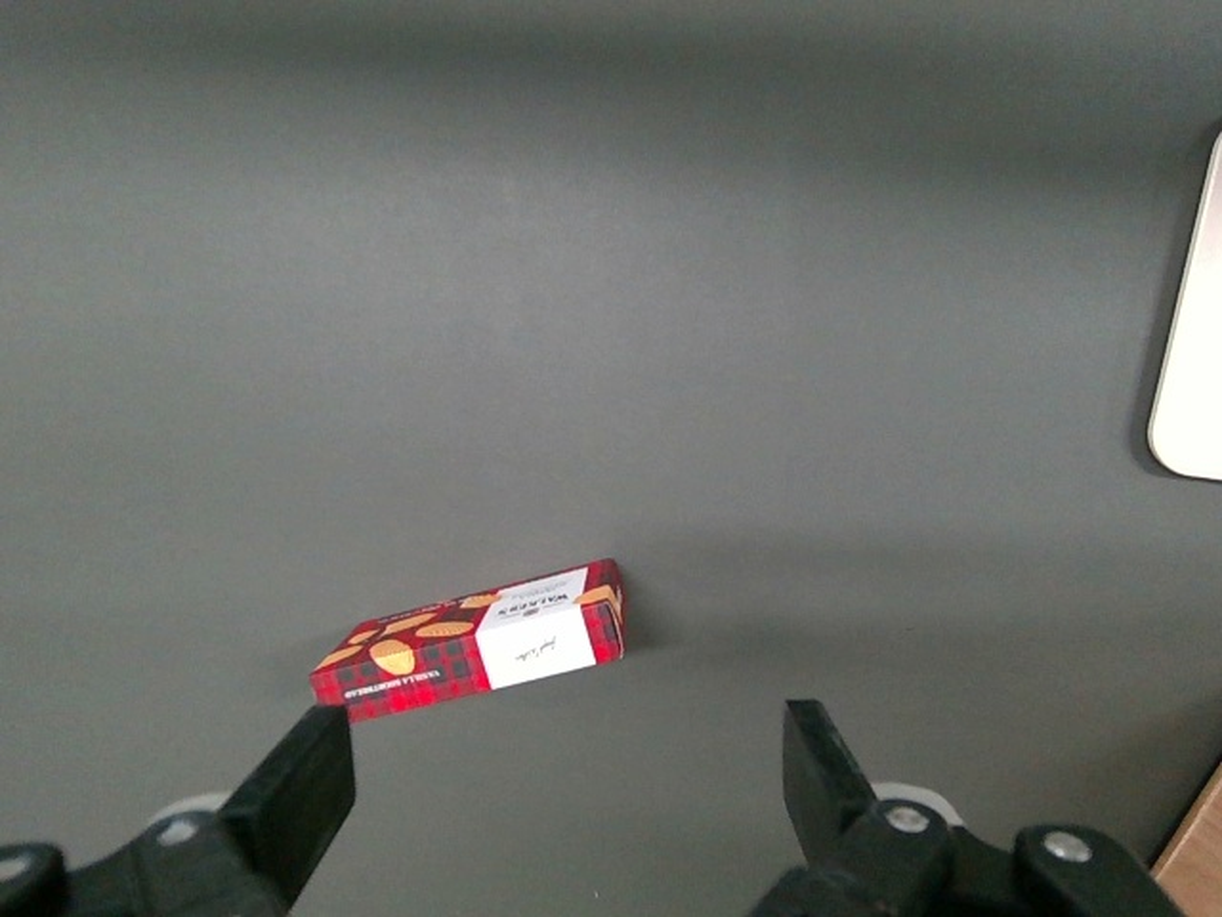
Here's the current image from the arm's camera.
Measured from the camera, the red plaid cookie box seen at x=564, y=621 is 45.5 cm away.
